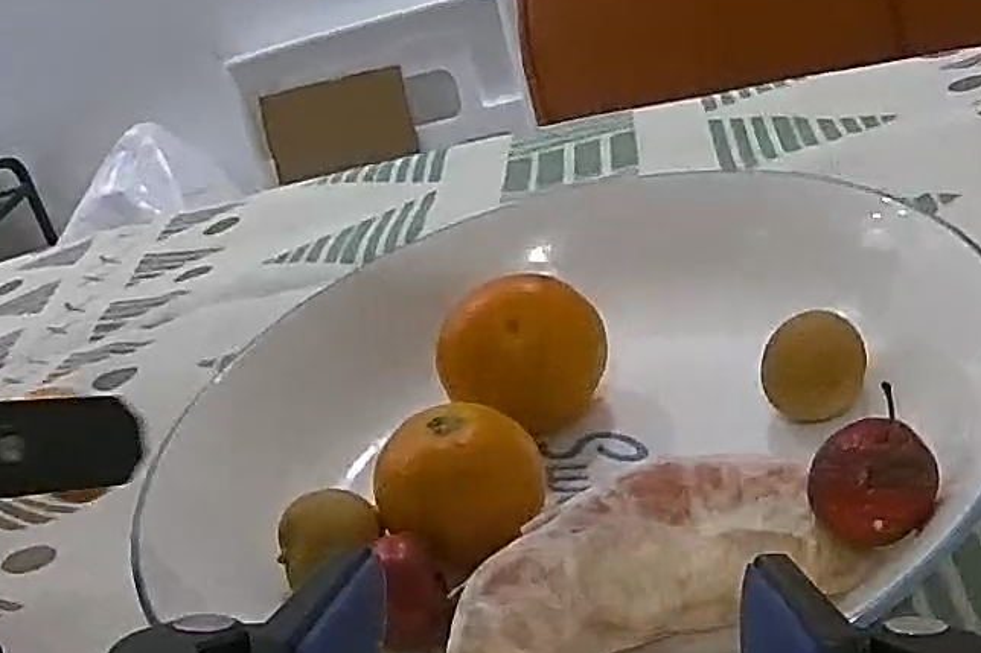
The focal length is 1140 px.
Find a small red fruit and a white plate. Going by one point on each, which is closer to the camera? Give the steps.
Small red fruit: pixel (875, 475), depth ≈ 20.5 cm
White plate: pixel (689, 268), depth ≈ 31.6 cm
Compare the depths: 20.5 < 31.6
Closer: small red fruit
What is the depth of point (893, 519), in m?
0.202
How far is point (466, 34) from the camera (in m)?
1.687
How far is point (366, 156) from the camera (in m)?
1.753
